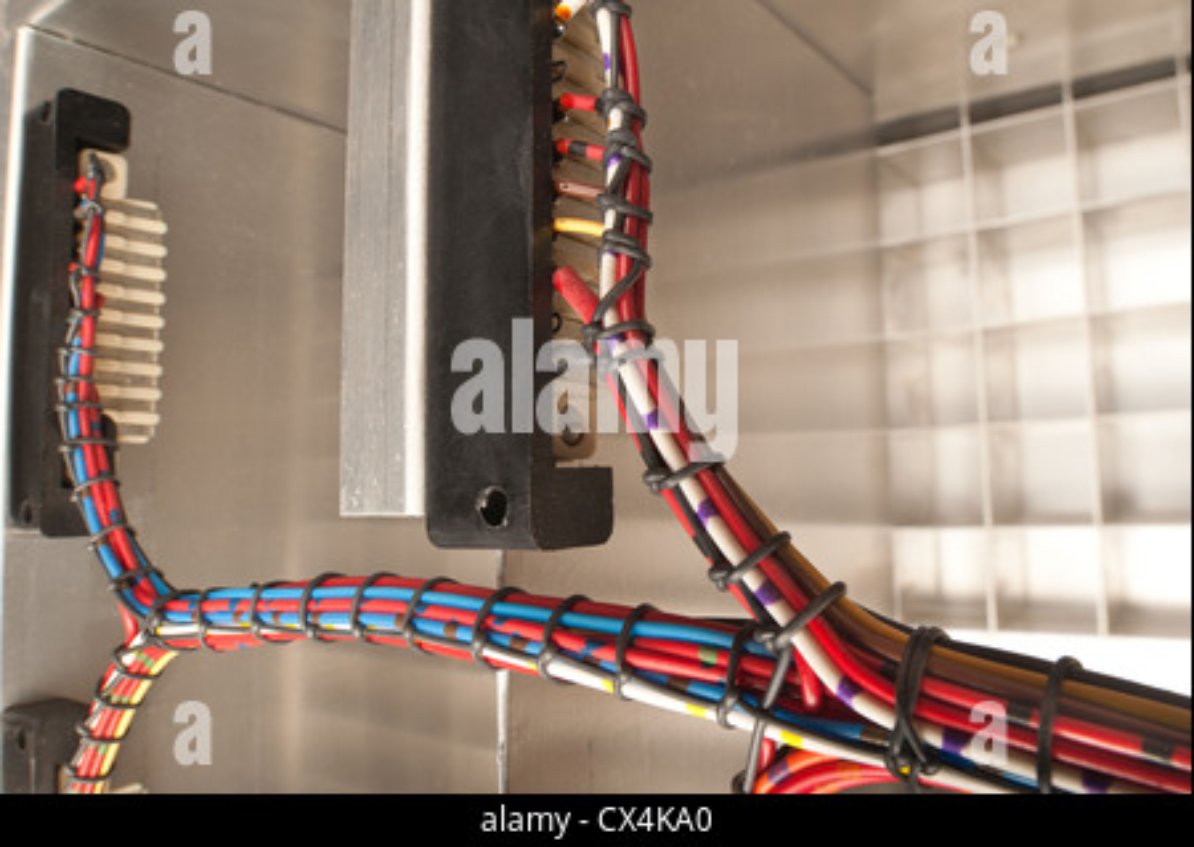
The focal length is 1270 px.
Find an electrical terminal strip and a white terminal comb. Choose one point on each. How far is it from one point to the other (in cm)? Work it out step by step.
Electrical terminal strip: at (569, 213), depth ≈ 20.7 cm
White terminal comb: at (128, 306), depth ≈ 28.0 cm
Difference across the image ≈ 9.9 cm
Depth difference = 28.0 - 20.7 = 7.3 cm
Distance = sqrt(difference across the image^2 + depth difference^2) = sqrt(9.9^2 + 7.3^2) = 12.3 cm
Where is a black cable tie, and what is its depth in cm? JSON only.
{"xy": [781, 673], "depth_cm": 17.7}
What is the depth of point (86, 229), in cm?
27.1
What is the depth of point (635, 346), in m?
0.182
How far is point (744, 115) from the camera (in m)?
0.338
